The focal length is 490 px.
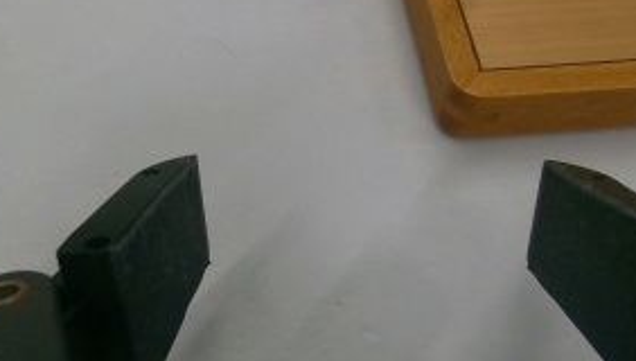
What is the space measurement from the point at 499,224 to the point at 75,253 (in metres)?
0.10

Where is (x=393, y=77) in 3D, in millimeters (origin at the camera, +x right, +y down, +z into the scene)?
(23, -31, 151)

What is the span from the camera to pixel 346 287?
4.63 inches

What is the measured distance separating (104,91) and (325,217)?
7.8cm

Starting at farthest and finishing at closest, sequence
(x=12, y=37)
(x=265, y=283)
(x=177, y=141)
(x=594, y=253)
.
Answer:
(x=12, y=37), (x=177, y=141), (x=265, y=283), (x=594, y=253)

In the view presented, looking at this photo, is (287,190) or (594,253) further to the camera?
(287,190)

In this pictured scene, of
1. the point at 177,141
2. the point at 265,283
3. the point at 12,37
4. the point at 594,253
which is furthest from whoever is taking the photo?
the point at 12,37

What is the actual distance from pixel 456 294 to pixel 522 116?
0.177 ft

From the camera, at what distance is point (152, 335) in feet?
0.26

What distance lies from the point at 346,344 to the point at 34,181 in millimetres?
93

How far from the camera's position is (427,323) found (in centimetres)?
11.3

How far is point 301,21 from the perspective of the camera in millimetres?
163

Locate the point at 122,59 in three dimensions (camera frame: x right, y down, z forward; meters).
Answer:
(-0.060, -0.037, 0.155)

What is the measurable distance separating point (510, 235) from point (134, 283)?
0.304 ft

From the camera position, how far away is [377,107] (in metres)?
0.14

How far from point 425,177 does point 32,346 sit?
0.330ft

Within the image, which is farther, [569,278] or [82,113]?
[82,113]

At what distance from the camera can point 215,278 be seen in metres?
0.12

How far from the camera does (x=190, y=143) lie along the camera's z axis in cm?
13.9

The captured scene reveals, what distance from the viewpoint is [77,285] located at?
71 mm

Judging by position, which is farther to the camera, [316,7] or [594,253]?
[316,7]

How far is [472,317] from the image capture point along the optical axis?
0.374ft

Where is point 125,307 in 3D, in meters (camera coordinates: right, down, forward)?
(-0.028, 0.019, 0.071)
